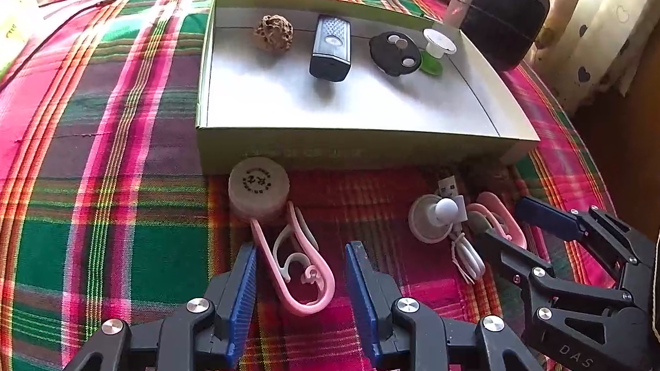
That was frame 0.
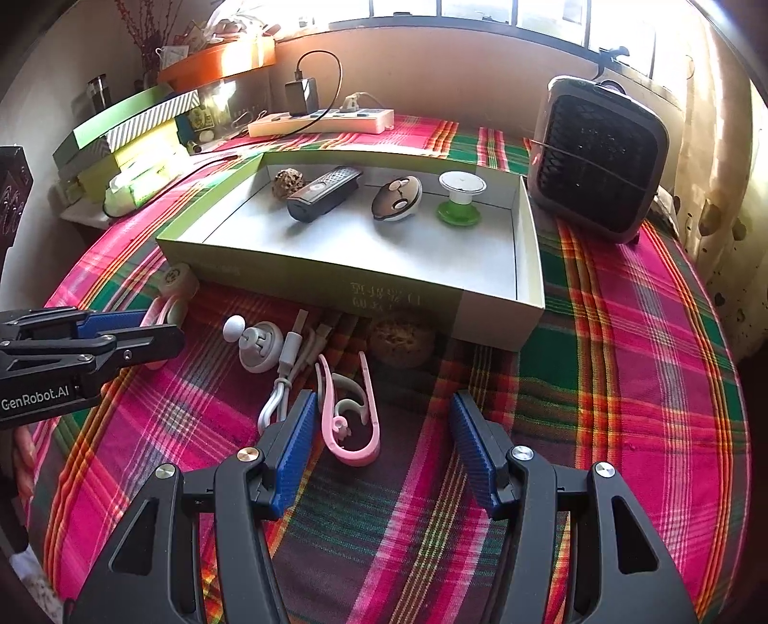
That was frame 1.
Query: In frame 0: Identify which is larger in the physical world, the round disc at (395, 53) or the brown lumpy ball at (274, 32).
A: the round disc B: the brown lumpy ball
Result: A
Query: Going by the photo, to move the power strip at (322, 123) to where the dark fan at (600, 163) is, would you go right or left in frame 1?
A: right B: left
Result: A
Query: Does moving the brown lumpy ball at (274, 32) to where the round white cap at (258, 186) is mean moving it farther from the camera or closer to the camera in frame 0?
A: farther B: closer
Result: B
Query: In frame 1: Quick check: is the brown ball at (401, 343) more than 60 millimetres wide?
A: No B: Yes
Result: A
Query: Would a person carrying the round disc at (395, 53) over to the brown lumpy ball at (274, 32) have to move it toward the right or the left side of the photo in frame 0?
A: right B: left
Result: B
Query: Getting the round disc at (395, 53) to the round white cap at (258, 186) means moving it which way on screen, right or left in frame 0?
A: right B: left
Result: B
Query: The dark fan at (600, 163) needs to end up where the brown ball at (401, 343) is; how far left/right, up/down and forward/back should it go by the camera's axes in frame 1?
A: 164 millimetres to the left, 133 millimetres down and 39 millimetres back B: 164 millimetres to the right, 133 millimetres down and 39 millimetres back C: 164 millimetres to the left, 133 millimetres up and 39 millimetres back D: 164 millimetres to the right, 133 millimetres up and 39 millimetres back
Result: A
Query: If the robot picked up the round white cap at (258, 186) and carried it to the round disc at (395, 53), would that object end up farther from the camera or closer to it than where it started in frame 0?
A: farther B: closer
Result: A
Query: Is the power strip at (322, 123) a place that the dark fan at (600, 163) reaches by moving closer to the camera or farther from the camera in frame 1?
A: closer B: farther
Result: B
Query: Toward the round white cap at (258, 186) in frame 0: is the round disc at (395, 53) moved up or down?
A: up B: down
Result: B
